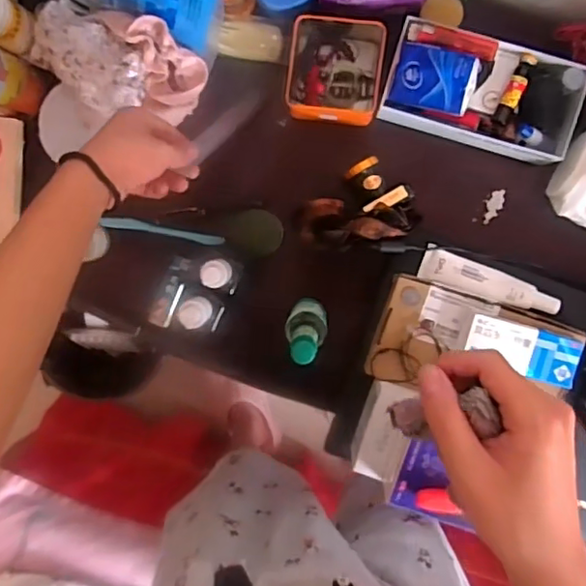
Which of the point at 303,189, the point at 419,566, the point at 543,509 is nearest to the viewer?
the point at 543,509

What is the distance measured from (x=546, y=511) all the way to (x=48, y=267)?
33.6 cm

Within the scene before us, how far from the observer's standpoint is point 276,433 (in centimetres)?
140.0

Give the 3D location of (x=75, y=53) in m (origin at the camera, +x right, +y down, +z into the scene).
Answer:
(-0.215, -0.237, 0.585)

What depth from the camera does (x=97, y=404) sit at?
1.266 metres

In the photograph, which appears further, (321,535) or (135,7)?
(321,535)

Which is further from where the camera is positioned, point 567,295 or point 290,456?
point 290,456

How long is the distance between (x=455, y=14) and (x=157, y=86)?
316 mm

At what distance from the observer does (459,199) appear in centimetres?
64.7

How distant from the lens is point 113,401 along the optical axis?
128.0 cm

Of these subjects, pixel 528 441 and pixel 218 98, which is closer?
pixel 528 441

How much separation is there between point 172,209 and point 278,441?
2.811 feet

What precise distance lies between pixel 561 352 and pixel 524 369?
0.046 meters

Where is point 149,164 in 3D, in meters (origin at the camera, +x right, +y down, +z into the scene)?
(-0.117, -0.105, 0.485)

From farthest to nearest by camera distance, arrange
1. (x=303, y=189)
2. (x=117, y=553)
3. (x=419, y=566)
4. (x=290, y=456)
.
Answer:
1. (x=290, y=456)
2. (x=117, y=553)
3. (x=303, y=189)
4. (x=419, y=566)

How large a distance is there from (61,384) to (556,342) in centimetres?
97.4

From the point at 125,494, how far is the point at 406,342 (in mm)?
707

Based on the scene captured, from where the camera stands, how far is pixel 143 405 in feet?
4.290

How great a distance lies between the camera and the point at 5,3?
569 mm

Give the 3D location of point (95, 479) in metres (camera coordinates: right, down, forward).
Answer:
(-0.359, 0.336, 1.116)

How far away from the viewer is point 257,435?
4.245 ft

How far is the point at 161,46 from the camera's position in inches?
22.80

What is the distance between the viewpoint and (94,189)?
43.7cm
